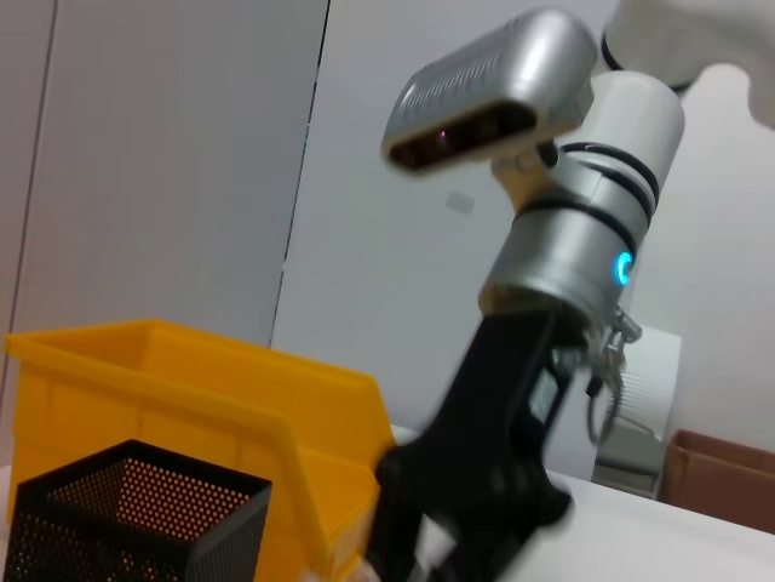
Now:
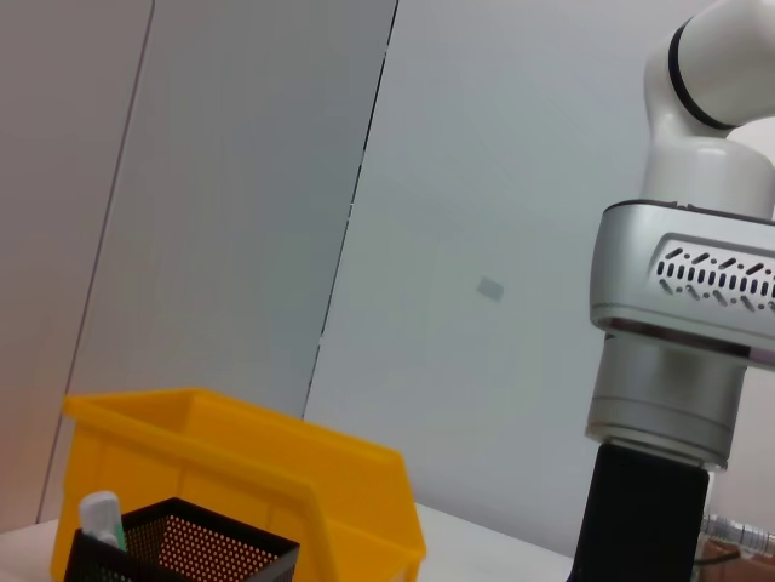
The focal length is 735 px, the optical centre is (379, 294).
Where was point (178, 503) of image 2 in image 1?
[136, 446]
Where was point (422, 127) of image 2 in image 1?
[380, 32]
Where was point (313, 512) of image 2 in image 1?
[285, 445]
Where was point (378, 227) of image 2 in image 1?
[338, 143]
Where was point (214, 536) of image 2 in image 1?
[178, 478]
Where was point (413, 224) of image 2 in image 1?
[376, 139]
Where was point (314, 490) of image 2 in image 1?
[285, 423]
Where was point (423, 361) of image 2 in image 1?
[391, 283]
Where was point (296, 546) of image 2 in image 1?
[268, 484]
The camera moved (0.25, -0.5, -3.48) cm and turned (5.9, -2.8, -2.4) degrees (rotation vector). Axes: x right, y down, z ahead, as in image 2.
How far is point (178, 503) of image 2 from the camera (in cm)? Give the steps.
In image 1: (136, 446)
Lens distortion: small
Without the rotation = (136, 446) rotated by (-5.9, 2.8, 2.4) degrees = (162, 514)
Disparity in x = 162 - 178 = -16 px
Pixels from centre = 162 - 379 = -217 px
Depth = (focal length · move right - pixels from centre · move ahead) / disparity = (735 · 0.25 - (-217) · (-3.48)) / (-16) = (183.75 - 755.16) / (-16) = -571.41 / (-16) = 35.7 cm
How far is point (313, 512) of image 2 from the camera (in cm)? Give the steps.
In image 1: (285, 445)
Lens distortion: small
Without the rotation = (285, 445) rotated by (-5.9, 2.8, 2.4) degrees = (311, 521)
Disparity in y = 521 - 512 = 9 px, too small to triangulate
Estimated depth ≈ 40.4 cm
